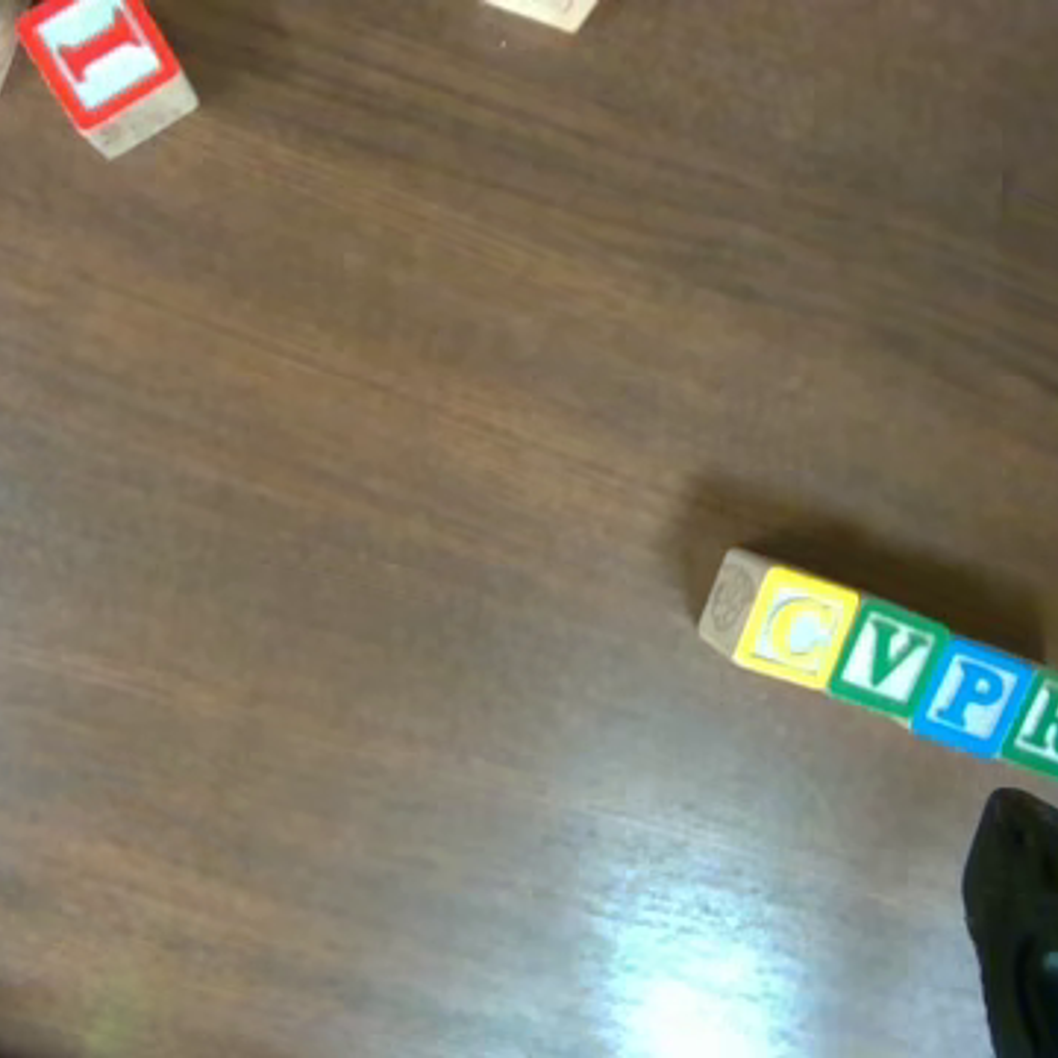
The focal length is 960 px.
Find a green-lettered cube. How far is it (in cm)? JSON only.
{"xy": [891, 650], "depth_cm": 27.0}
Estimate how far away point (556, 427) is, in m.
0.285
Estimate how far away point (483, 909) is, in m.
0.309
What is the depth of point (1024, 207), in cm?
28.7
